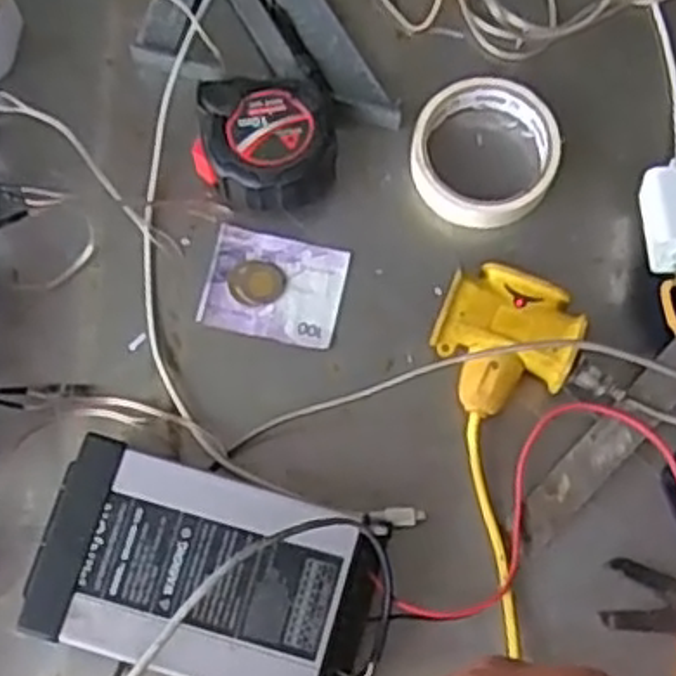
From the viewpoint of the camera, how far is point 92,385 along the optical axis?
603mm

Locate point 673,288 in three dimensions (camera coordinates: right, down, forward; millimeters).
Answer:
(198, -29, 590)

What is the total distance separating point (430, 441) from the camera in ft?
1.910

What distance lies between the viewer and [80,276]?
0.628 meters

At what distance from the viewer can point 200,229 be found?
630mm

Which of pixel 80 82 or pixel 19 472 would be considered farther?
pixel 80 82

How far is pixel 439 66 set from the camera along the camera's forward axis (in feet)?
2.209

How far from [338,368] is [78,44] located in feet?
0.925

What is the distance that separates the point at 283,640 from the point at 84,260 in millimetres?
268

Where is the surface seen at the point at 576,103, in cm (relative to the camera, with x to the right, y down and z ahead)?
(15.7, -15.4, 66.7)

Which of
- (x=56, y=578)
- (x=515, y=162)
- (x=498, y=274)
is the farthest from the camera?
(x=515, y=162)

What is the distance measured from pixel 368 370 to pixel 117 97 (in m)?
0.249

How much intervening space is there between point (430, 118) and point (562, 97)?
0.307 ft

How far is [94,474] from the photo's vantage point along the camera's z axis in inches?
21.28

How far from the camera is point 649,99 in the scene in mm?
662

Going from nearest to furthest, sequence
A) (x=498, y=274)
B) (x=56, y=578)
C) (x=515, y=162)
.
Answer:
(x=56, y=578)
(x=498, y=274)
(x=515, y=162)

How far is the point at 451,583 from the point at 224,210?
0.269m

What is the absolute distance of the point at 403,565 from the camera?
570 mm

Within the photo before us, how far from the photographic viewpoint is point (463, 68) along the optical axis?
0.672 meters

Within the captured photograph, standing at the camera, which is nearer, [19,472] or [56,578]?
[56,578]

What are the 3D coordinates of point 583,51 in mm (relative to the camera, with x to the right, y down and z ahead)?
(161, -187, 667)

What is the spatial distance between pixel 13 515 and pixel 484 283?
0.314 metres
